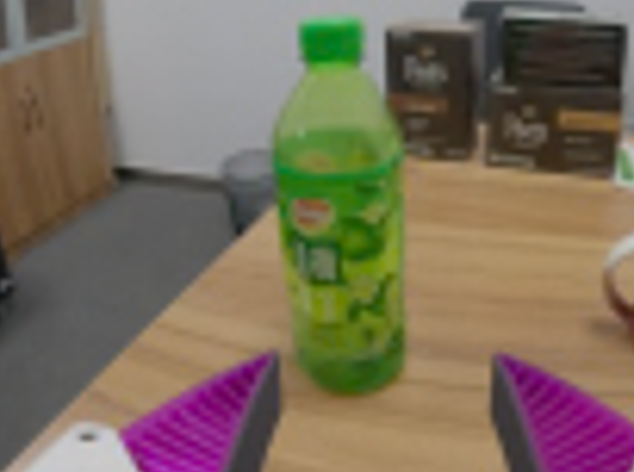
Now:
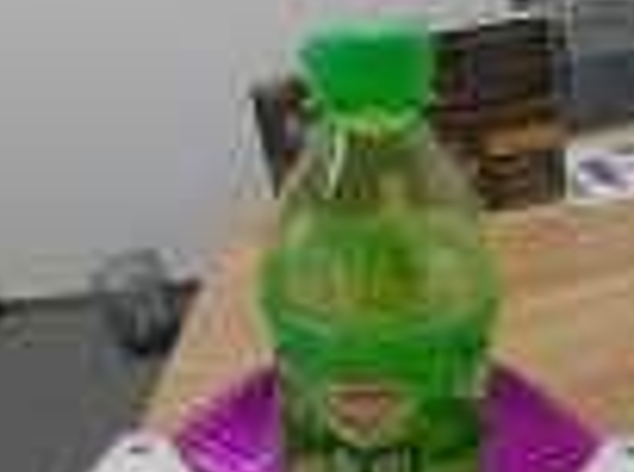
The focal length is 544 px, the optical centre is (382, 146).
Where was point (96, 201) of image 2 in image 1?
[245, 99]
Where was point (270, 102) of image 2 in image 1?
[397, 44]
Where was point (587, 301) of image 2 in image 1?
[580, 250]
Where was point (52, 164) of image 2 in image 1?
[212, 57]
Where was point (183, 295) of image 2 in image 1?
hidden
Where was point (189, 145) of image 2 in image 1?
hidden
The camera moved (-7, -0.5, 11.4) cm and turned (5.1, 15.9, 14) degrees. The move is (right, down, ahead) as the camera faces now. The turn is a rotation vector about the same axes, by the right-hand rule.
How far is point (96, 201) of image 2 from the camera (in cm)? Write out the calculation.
In image 1: (245, 99)
Lens distortion: too large to triangulate
Depth by eye: about 173.3 cm
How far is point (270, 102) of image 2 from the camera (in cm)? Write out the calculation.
In image 1: (397, 44)
Lens distortion: small
Corrected for the turn = (397, 44) rotated by (-5.1, -15.9, -14) degrees = (225, 109)
Shift in x = 225 - 270 = -45 px
Pixels from centre = 225 - 382 = -157 px
Depth = (focal length * move right - pixels from centre * move ahead) / shift = (544 * (-7) - (-157) * 11.4) / (-45) = (-3808 - (-1789.8)) / (-45) = -2018.2 / (-45) = 44.8 cm
